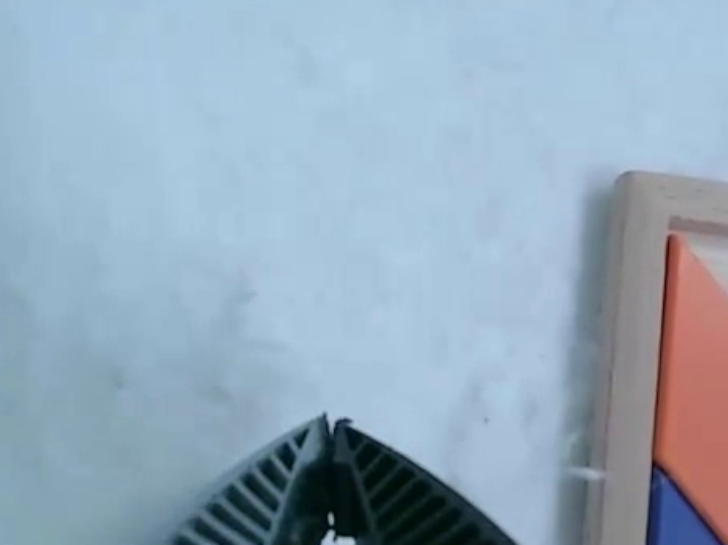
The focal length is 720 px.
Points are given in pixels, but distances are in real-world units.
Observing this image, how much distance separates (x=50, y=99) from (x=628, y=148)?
0.13m

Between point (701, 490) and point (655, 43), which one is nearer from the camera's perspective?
point (701, 490)

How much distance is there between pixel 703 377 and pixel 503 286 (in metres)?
0.04

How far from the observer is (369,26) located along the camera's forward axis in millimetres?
169

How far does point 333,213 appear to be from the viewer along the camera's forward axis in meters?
0.16

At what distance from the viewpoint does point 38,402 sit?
0.15 m

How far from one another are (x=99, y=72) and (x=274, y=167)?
0.145 ft

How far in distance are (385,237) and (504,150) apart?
0.112 feet

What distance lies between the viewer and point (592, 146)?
0.17 m

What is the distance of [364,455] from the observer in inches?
4.33

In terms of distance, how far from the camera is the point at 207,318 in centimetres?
15.3

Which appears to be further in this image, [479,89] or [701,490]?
[479,89]

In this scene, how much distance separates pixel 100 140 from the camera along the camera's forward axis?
0.526ft

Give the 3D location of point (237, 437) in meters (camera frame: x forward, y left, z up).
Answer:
(0.147, 0.026, -0.034)

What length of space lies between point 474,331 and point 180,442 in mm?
66

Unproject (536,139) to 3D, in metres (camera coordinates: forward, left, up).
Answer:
(0.165, -0.039, 0.030)

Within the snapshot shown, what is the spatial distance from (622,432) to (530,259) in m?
0.04

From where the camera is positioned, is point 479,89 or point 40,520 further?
point 479,89

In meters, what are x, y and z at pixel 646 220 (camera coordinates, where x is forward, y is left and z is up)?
(0.156, -0.061, 0.011)

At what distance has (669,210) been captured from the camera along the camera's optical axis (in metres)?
0.16

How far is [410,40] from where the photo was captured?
0.17 meters
